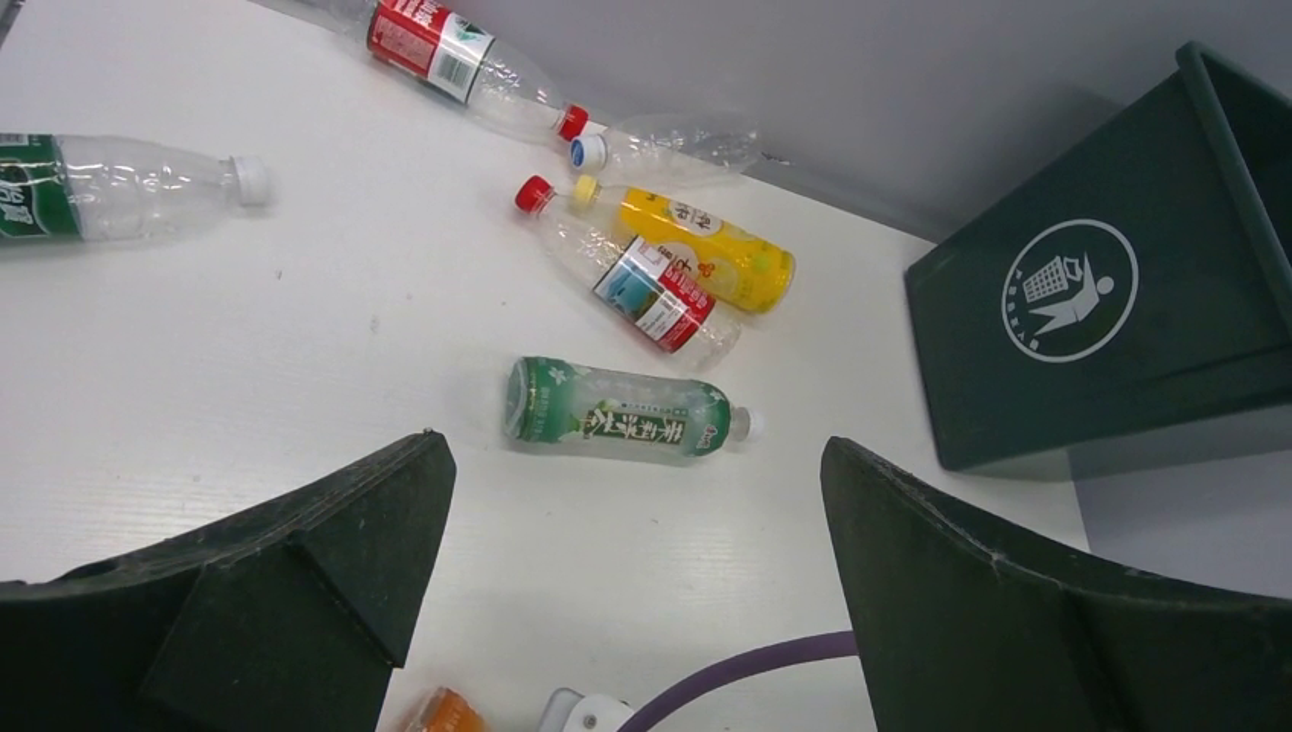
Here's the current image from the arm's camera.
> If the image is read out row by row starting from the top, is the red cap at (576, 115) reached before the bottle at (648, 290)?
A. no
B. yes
B.
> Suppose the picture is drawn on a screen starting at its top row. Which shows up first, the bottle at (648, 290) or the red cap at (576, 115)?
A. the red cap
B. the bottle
A.
